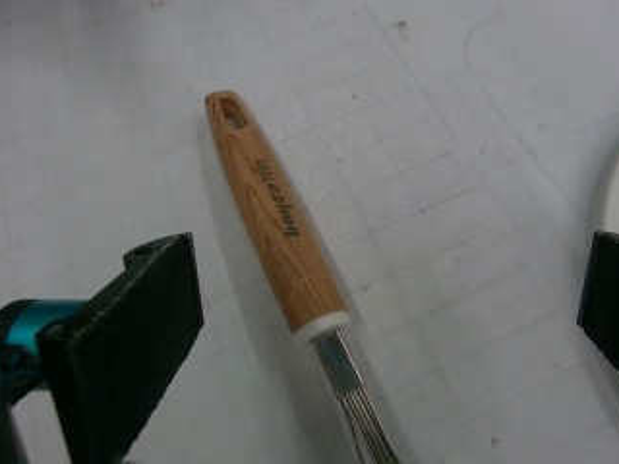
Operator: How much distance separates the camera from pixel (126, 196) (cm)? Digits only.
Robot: 19.5
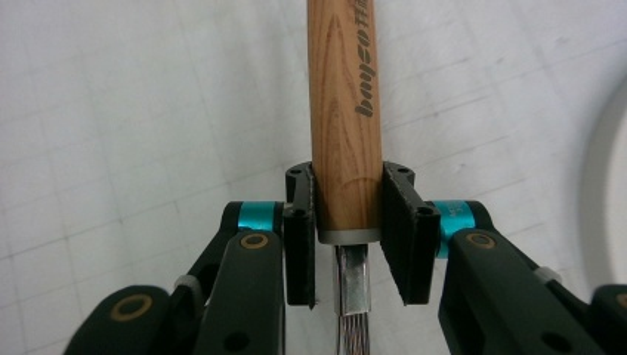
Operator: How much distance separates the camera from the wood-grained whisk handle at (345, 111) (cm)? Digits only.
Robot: 8.1
